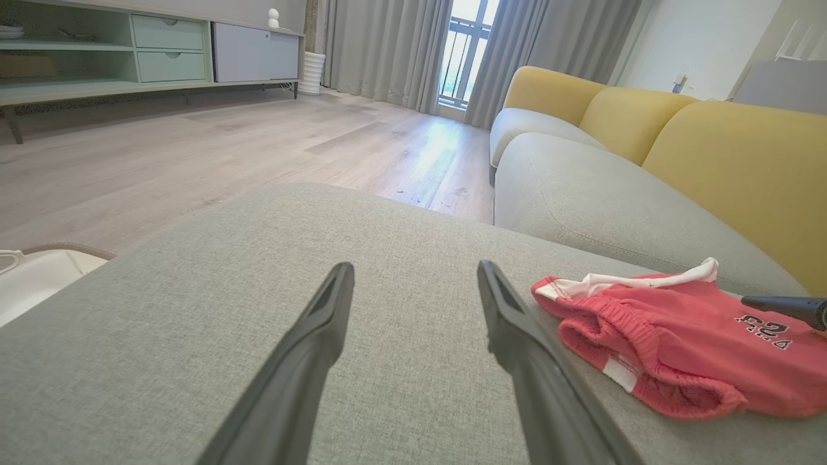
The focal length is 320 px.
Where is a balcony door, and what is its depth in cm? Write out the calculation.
Location: (464, 51)
Edge pixels: (443, 48), (483, 56)
Apparent size = sqrt((483 - 443)^2 + (56 - 48)^2) = 41 px
Actual size: about 42.6 cm
Distance from the camera = focal length * actual size / apparent size = 320 * 42.6 / 41 = 332.5 cm
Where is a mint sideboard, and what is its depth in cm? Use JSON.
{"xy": [129, 59], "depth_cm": 134.4}
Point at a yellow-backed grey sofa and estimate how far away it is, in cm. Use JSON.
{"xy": [614, 206], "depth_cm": 64.8}
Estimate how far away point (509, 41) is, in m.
3.044
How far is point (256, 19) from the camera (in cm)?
232.9
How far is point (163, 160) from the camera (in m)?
1.191
